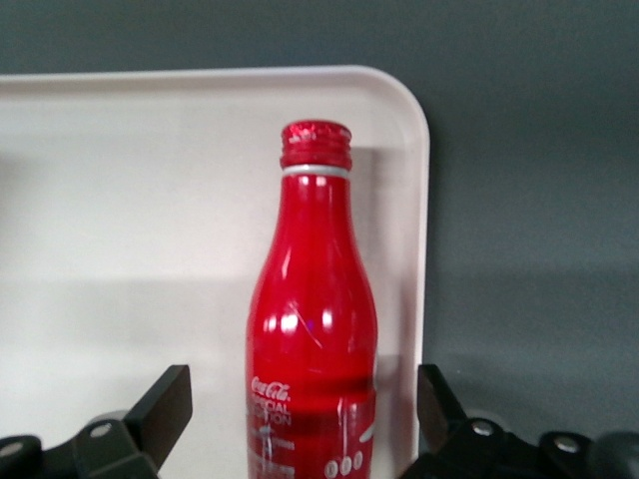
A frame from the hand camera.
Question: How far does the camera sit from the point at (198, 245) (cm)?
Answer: 20.2 centimetres

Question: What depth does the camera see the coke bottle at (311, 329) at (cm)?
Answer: 14.6 centimetres

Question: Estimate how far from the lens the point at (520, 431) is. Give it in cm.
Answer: 18.0 centimetres

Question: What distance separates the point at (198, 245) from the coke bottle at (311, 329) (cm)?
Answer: 8.9 centimetres

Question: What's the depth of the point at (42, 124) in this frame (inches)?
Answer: 8.5 inches

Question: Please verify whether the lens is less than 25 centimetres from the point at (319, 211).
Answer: yes

